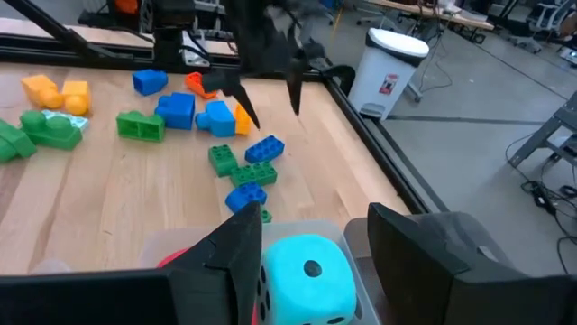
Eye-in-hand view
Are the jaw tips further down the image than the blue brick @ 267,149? Yes.
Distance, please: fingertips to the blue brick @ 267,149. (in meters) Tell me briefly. I estimate 0.371 m.
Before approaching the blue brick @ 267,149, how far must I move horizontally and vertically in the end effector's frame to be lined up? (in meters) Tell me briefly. It's 0.048 m to the left and 0.088 m down.
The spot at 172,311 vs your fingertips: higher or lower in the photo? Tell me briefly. In the photo, the spot at 172,311 appears lower than the fingertips.
